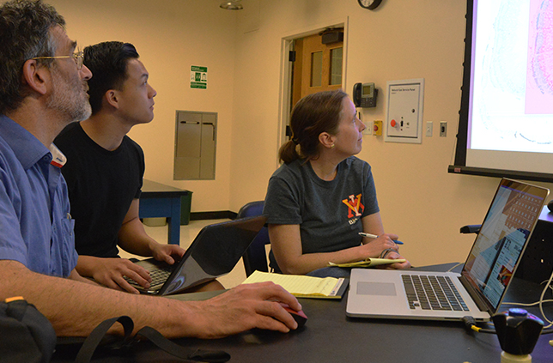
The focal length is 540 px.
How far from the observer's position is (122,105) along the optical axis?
202 cm

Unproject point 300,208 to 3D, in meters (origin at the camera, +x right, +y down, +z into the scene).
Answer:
(0.09, 0.10, 1.88)

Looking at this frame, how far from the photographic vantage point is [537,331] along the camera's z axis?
0.50 metres

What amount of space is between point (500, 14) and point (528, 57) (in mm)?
360

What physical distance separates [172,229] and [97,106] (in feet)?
4.03

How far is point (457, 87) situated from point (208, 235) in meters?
2.82

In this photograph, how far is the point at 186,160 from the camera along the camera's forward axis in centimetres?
644

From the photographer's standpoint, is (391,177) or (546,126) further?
(391,177)

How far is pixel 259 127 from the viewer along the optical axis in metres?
6.00

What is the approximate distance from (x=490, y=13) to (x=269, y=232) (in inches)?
87.2

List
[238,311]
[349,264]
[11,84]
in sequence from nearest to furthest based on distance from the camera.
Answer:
[238,311] < [11,84] < [349,264]

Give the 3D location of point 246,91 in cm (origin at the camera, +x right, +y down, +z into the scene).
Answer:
(-34, -106, 628)

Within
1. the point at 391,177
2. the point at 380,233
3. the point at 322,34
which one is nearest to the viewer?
the point at 380,233

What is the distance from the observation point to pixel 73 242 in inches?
57.1

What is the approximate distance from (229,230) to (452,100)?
2752 mm

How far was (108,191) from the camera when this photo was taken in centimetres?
197

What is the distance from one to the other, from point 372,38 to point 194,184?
308 centimetres

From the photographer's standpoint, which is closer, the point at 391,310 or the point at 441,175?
the point at 391,310

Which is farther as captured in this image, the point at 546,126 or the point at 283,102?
the point at 283,102

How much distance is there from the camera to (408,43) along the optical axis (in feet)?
12.9

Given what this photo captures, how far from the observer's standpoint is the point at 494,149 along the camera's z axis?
10.6 ft

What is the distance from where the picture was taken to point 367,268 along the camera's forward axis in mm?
1533

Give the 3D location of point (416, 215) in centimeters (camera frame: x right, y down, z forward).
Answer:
(104, 25, 391)
